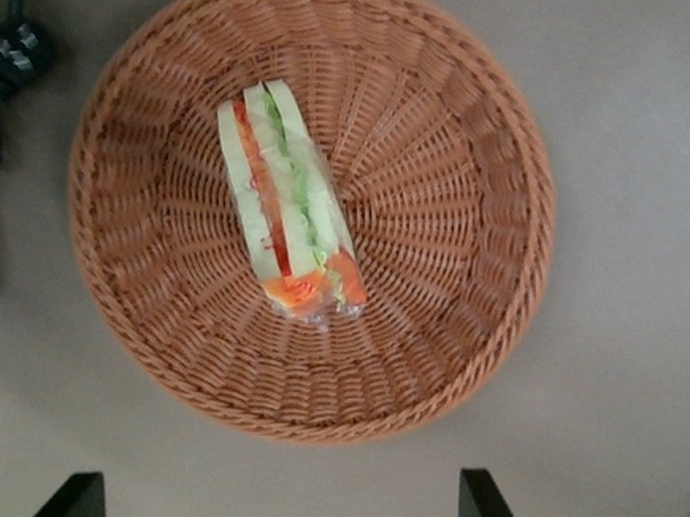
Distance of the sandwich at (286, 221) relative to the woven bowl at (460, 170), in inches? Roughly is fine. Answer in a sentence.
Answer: As the crow flies, the woven bowl to the sandwich is 5 inches.
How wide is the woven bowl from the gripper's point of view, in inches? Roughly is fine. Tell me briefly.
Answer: The woven bowl has a width of 11 inches.
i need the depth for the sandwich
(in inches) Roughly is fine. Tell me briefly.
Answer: The sandwich sits 14 inches from the camera.
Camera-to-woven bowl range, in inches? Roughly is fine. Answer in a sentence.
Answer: The woven bowl appears at a camera distance of 16 inches.
